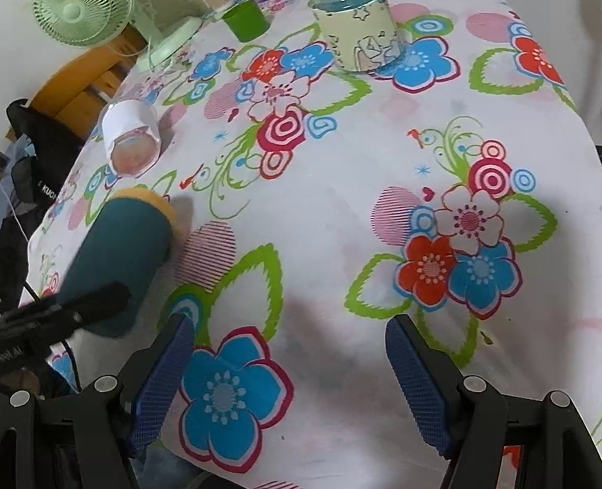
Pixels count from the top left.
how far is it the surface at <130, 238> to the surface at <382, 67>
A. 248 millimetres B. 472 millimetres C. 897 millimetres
A
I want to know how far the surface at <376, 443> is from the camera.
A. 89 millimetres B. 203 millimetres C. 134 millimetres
C
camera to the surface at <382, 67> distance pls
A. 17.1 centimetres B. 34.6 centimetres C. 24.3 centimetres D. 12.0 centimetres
C
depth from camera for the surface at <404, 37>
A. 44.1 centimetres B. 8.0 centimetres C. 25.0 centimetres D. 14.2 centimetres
C
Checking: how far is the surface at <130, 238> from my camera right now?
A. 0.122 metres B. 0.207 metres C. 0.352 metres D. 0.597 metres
B
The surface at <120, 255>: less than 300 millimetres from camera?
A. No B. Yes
B
